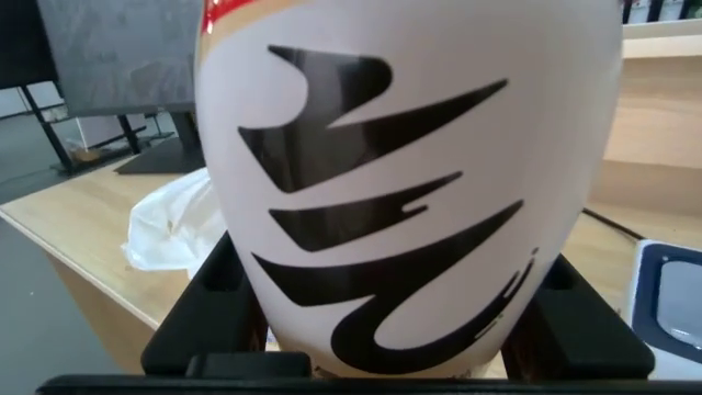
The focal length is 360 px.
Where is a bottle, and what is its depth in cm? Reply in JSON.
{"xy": [406, 187], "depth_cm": 5.3}
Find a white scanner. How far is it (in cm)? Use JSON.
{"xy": [671, 301], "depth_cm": 21.7}
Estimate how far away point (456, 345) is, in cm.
7.0
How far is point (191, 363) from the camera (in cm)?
6.3
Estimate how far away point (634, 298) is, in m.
0.22
